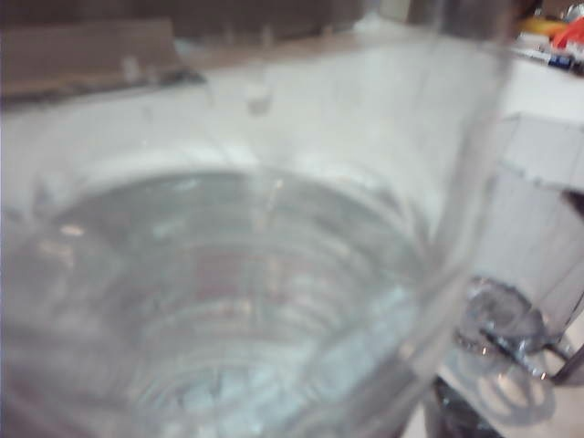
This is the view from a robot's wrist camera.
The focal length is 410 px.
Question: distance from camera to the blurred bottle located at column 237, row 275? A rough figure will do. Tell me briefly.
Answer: About 257 mm from the camera.

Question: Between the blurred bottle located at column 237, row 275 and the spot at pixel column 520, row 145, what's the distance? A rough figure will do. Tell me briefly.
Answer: It's about 173 mm.

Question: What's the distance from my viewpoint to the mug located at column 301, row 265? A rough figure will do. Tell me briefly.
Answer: I'd estimate 267 mm.

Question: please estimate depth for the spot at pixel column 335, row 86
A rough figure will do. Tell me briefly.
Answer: It's about 569 mm away.

